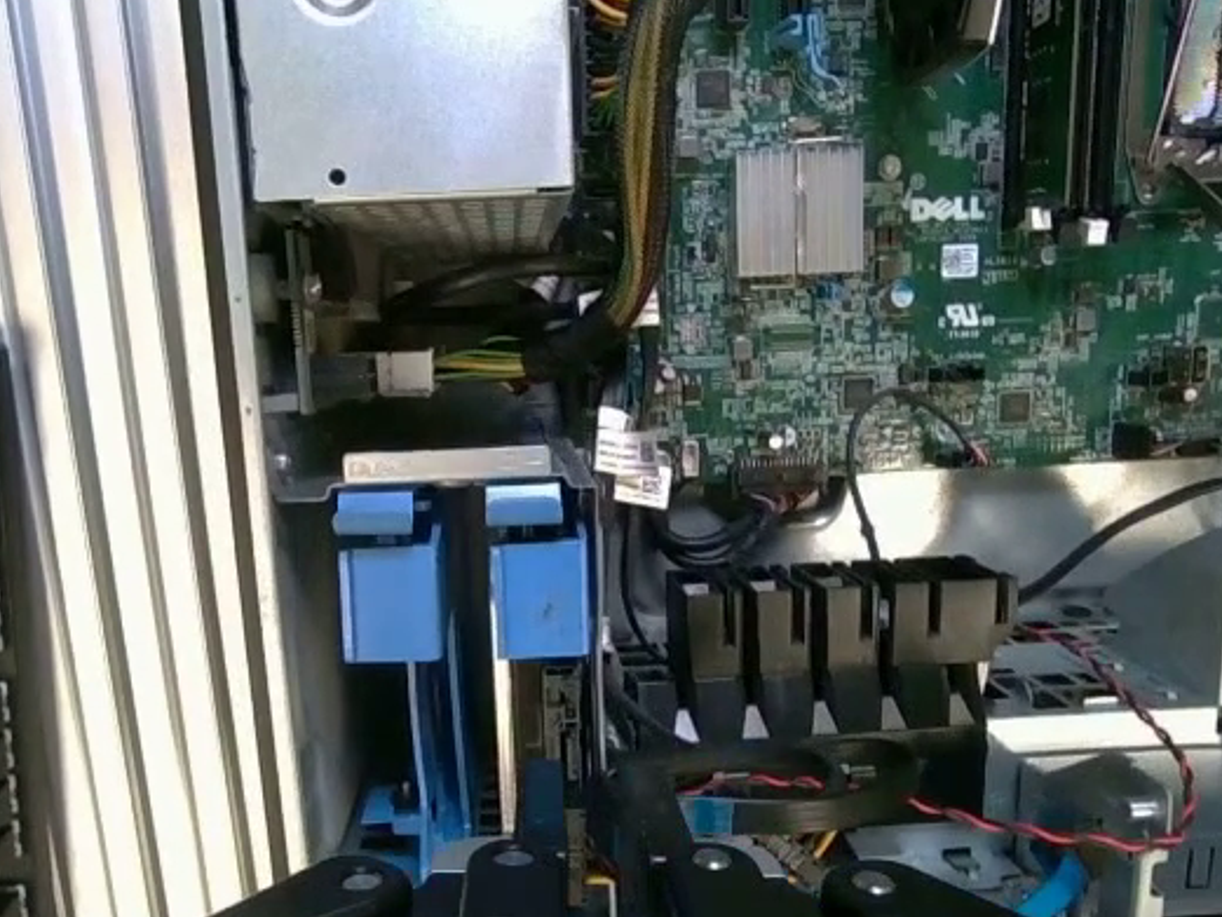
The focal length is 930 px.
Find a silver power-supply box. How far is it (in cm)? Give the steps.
Position in the image: (409, 71)
Edges: (247, 100), (573, 94)
Size in pixels = √((573 - 247)² + (100 - 94)²) = 326 px
Physical size ≈ 6.3 cm
Distance from the camera = focal length · physical size / size in pixels = 930 · 6.3 / 326 = 18.0 cm
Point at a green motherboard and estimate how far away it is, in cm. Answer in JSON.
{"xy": [1058, 343], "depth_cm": 33.4}
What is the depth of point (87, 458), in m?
0.36
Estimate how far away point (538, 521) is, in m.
0.20
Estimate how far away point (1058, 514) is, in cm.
35.7
